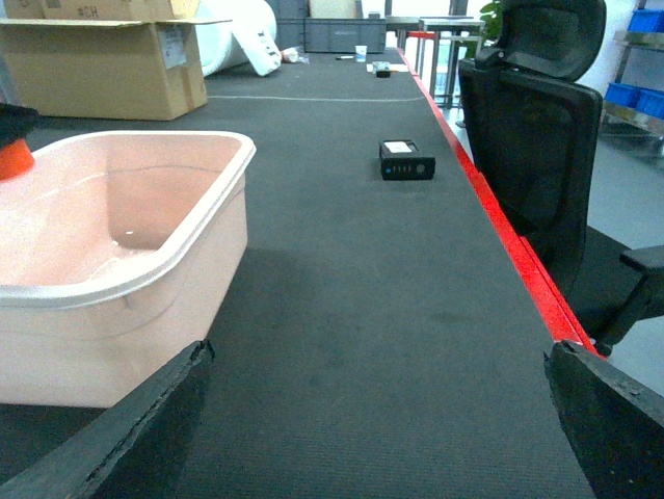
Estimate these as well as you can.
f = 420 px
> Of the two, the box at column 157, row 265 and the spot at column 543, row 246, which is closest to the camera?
the box at column 157, row 265
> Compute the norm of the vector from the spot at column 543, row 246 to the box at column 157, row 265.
roughly 951 mm
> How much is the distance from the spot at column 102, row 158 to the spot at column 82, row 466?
roughly 535 mm
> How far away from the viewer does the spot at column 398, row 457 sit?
roughly 307 mm
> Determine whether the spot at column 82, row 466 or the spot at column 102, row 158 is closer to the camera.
the spot at column 82, row 466
